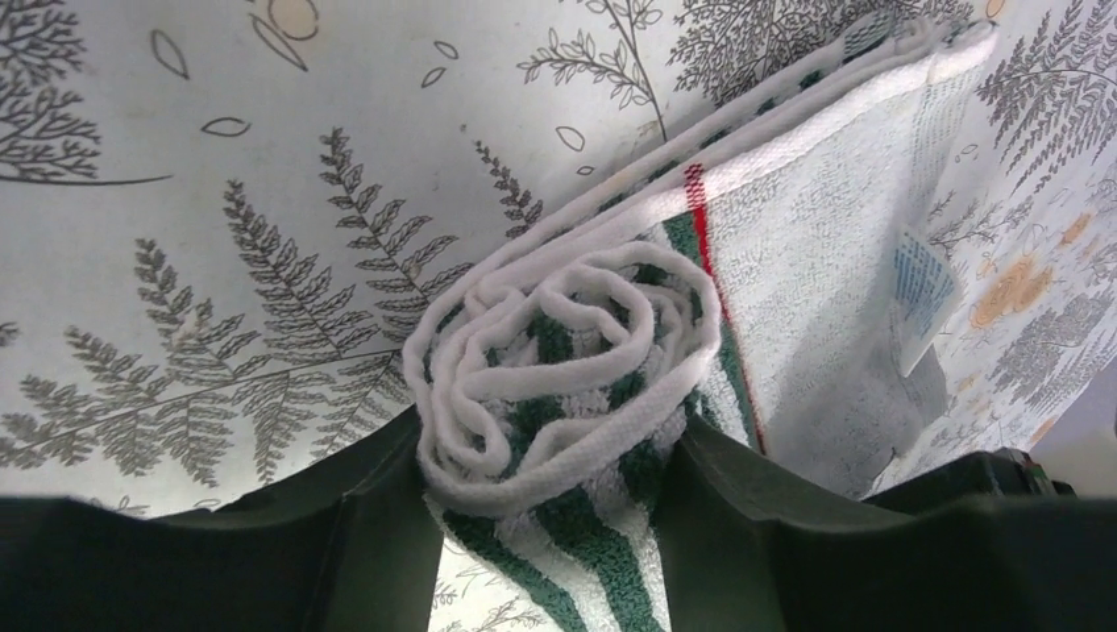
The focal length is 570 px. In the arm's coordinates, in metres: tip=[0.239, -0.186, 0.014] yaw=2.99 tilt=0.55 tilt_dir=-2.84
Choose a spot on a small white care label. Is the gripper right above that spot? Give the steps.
Small white care label: pixel (929, 289)
Going straight down, the gripper lands at: (551, 395)
Error right in the picture: about 0.142 m
Error up in the picture: about -0.004 m
Picture right, in the arm's axes = (cos(yaw), sin(yaw)) = (cos(2.99), sin(2.99)) = (-0.989, 0.151)
Picture up, in the arm's axes = (-sin(yaw), cos(yaw)) = (-0.151, -0.989)
Move = error right * picture right + error up * picture up = 0.142 * (-0.989, 0.151) + (-0.004) * (-0.151, -0.989) = (-0.140, 0.025) m
Target = tip + move = (0.239, -0.186) + (-0.140, 0.025) = (0.099, -0.161) m
Length of the move = sqrt((-0.140)^2 + 0.025^2) = 0.142 m
Lined up (within 0.02 m)? 0.142 >= 0.02, so no
